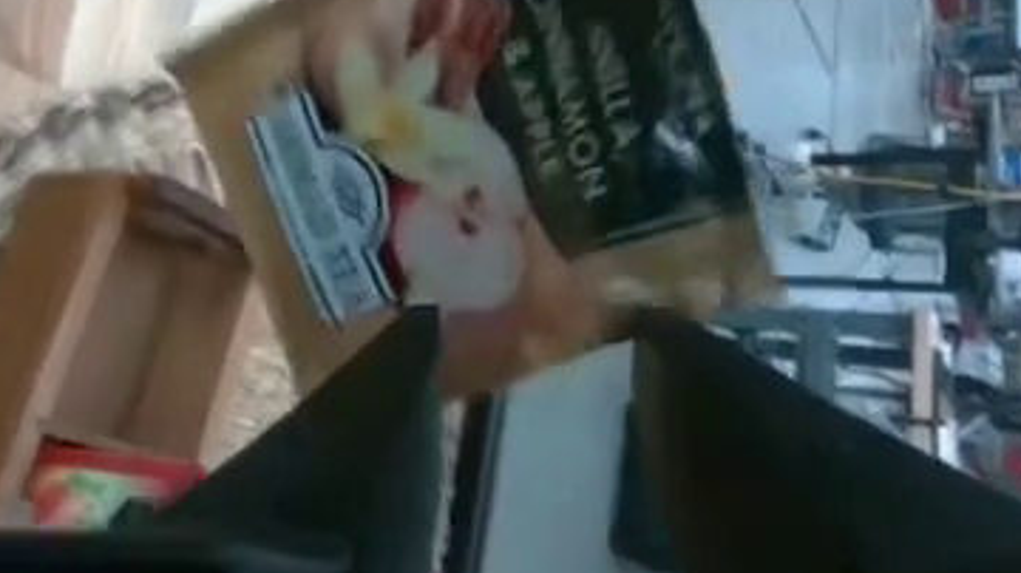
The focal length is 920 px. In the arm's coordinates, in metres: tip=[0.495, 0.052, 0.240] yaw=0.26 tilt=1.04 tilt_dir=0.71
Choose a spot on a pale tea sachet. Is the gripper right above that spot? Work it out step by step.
Pale tea sachet: at (463, 157)
Where the gripper would land: (353, 317)
Gap right in the image ≈ 0.003 m
Gap up in the image ≈ 0.021 m
Image right, in the arm's axes = (cos(yaw), sin(yaw)) = (cos(0.26), sin(0.26)) = (0.966, 0.257)
Image up, in the arm's axes = (-sin(yaw), cos(yaw)) = (-0.257, 0.966)
Move = gap right * image right + gap up * image up = 0.003 * (0.966, 0.257) + 0.021 * (-0.257, 0.966) = (-0.002, 0.021) m
New position = tip + move = (0.495, 0.052) + (-0.002, 0.021) = (0.493, 0.073) m
Length of the move = sqrt((-0.002)^2 + 0.021^2) = 0.021 m
Lined up (within 0.02 m)? 0.021 >= 0.02, so no
